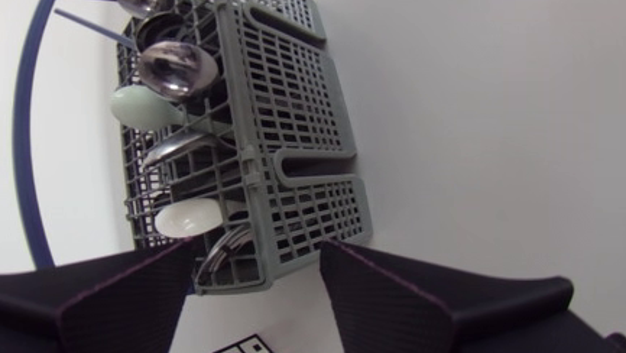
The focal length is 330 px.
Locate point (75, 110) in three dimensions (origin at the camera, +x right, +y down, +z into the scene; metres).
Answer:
(-0.469, -0.131, 0.520)

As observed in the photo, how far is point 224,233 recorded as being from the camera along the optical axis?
6.37 inches

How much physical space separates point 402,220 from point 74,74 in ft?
2.218

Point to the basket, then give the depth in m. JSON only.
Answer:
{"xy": [286, 117], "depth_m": 0.192}

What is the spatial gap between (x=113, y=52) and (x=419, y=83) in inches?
24.66

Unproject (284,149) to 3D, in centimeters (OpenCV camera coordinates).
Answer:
(-1.6, -1.4, 17.7)

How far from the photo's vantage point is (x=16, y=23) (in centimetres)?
41.5

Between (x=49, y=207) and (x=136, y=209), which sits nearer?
(x=136, y=209)

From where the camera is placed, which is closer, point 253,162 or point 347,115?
point 253,162

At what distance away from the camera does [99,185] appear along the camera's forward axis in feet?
1.761

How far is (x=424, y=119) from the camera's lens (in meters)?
0.218

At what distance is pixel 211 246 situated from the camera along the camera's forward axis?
0.547 ft

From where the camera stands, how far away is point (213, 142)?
15.8 cm

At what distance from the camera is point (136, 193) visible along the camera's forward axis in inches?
8.89

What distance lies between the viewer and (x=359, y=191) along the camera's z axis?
239 millimetres

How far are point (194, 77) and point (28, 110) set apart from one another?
3.79 inches

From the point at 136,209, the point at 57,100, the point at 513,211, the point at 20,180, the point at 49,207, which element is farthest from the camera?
the point at 57,100

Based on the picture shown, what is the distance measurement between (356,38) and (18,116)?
0.788 ft
